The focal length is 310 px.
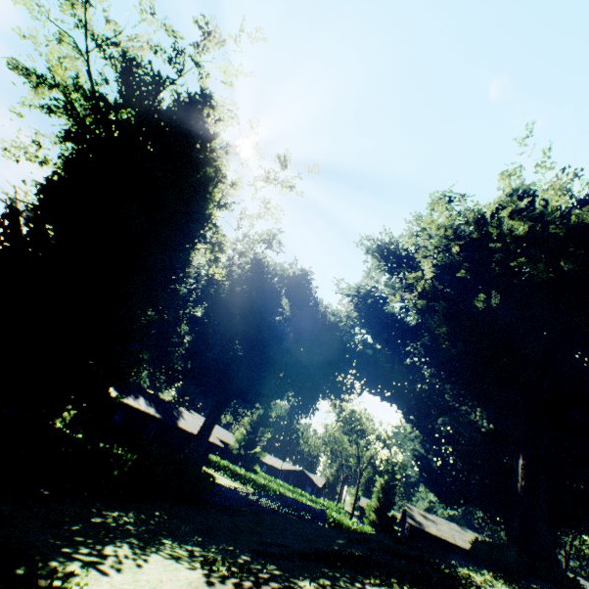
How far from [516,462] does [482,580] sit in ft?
45.7

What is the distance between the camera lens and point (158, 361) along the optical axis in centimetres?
3265

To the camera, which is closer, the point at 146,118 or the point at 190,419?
the point at 146,118

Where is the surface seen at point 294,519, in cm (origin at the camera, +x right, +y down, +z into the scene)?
(3, 1775, 2468)

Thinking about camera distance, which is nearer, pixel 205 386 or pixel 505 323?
pixel 505 323

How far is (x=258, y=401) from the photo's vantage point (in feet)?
135

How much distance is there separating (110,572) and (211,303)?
31615 mm

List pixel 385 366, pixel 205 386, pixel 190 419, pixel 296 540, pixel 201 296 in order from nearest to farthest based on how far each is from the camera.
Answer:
pixel 296 540, pixel 385 366, pixel 205 386, pixel 201 296, pixel 190 419

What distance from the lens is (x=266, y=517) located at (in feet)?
74.7

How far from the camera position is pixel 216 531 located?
1595cm

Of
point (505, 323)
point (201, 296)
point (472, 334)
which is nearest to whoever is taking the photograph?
point (505, 323)

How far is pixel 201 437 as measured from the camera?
117ft

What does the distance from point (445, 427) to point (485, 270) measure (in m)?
17.2

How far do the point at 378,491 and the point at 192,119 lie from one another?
71.7m

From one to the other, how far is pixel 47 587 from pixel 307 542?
14.4m

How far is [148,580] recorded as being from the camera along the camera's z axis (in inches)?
267

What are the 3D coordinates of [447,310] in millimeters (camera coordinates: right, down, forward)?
(13409, 1456, 27233)

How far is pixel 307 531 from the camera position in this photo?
1958 centimetres

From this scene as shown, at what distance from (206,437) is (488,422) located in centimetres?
2906

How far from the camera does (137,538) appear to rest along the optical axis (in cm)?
987

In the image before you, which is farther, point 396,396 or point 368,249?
point 368,249

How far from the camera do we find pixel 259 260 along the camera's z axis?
39046 millimetres

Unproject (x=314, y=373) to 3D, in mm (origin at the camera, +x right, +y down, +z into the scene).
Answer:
(2395, 9506, 37516)
